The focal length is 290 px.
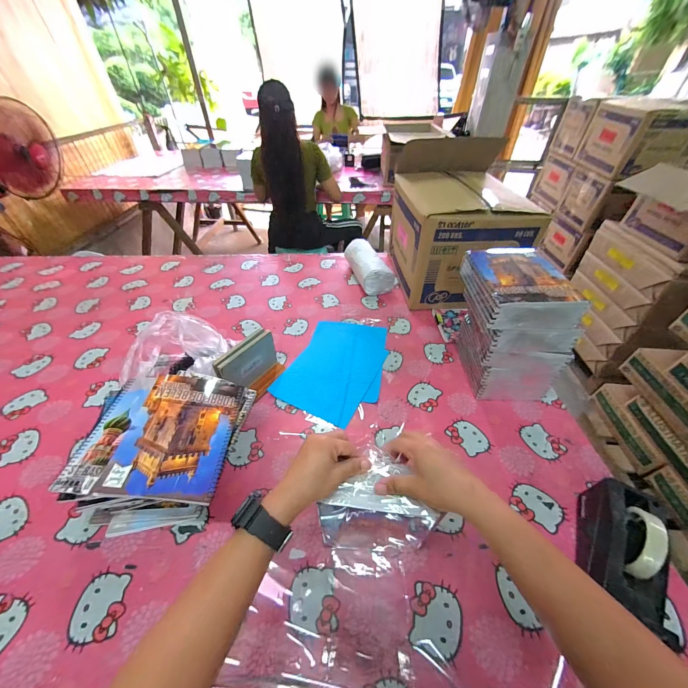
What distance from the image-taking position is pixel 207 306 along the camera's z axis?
3.141 feet

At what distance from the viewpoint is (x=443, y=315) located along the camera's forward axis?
36.09 inches

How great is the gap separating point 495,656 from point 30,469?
0.872 m

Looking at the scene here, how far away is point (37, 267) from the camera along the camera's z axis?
1.161 m

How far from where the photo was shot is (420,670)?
383mm

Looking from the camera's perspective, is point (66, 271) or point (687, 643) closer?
point (687, 643)

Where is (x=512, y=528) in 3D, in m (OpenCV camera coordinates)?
(0.161, 0.176, 0.276)

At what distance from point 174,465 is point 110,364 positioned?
54.1 centimetres

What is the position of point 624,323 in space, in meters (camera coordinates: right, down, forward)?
(1.432, -0.106, 1.474)

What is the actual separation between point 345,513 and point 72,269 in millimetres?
1391

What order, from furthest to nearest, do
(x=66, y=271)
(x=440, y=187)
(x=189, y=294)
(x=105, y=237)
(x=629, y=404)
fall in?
1. (x=105, y=237)
2. (x=629, y=404)
3. (x=66, y=271)
4. (x=189, y=294)
5. (x=440, y=187)

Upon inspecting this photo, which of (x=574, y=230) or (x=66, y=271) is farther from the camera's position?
(x=574, y=230)

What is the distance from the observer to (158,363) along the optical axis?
75.9cm

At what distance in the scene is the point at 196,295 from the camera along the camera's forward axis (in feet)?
3.320

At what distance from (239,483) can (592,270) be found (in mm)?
2116

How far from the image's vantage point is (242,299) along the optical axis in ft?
3.244

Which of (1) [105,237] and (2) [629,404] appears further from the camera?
(1) [105,237]

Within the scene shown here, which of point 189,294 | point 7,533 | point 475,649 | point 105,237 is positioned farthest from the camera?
point 105,237

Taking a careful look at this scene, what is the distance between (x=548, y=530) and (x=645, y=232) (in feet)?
5.330

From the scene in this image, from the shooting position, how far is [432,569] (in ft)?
1.504

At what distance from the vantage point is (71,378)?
0.738 metres

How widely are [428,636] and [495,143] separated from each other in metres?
1.263

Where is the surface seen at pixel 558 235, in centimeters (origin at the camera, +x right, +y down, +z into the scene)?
(143.1, -72.7, 192.8)
